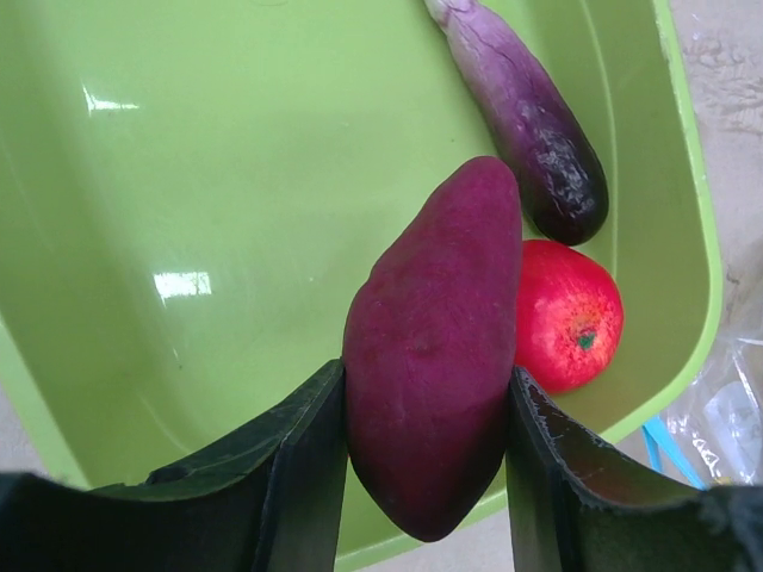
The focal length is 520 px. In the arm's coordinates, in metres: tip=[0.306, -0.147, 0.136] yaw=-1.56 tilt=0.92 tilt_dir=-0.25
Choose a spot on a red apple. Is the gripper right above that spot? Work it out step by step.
Red apple: at (570, 315)
Going straight down, the gripper lands at: (430, 373)
Error right in the image ≈ 0.079 m
Error up in the image ≈ 0.016 m
Image right, in the arm's axes = (cos(yaw), sin(yaw)) = (cos(-1.56), sin(-1.56)) = (0.011, -1.000)
Image up, in the arm's axes = (-sin(yaw), cos(yaw)) = (1.000, 0.011)
Move = error right * image right + error up * image up = 0.079 * (0.011, -1.000) + 0.016 * (1.000, 0.011) = (0.017, -0.079) m
Target = tip + move = (0.306, -0.147) + (0.017, -0.079) = (0.323, -0.226) m
Length of the move = sqrt(0.017^2 + (-0.079)^2) = 0.081 m
Lined up (within 0.02 m)? 0.081 >= 0.02, so no
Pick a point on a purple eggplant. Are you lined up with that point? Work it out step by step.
Purple eggplant: at (545, 149)
Going straight down, the gripper lands at: (430, 373)
Error right in the image ≈ 0.083 m
Error up in the image ≈ 0.098 m
Image right, in the arm's axes = (cos(yaw), sin(yaw)) = (cos(-1.56), sin(-1.56)) = (0.011, -1.000)
Image up, in the arm's axes = (-sin(yaw), cos(yaw)) = (1.000, 0.011)
Move = error right * image right + error up * image up = 0.083 * (0.011, -1.000) + 0.098 * (1.000, 0.011) = (0.099, -0.082) m
Target = tip + move = (0.306, -0.147) + (0.099, -0.082) = (0.405, -0.229) m
Length of the move = sqrt(0.099^2 + (-0.082)^2) = 0.129 m
Lined up (within 0.02 m)? 0.129 >= 0.02, so no
